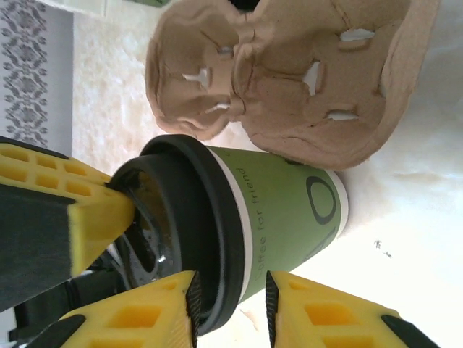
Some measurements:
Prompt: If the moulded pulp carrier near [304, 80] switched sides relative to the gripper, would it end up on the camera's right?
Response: no

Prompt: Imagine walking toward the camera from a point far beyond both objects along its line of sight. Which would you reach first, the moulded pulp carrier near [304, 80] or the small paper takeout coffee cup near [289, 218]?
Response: the moulded pulp carrier

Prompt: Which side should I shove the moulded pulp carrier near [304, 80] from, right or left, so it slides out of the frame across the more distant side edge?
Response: right

